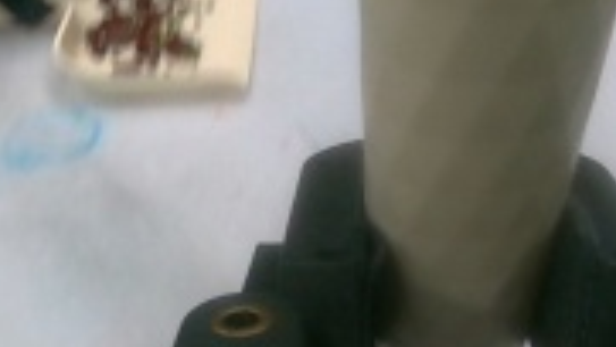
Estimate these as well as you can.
How far is pixel [175, 290] from me, looking through this camera, in m? Digits only. -> 0.318
How far is pixel [144, 324] from me, looking through this camera, in m? Digits only. -> 0.307
How far is pixel [253, 49] from me, looking through this camera, in m? Digits only. -> 0.431
How far is pixel [151, 52] from me, looking through this camera, in m? Digits only. -> 0.430
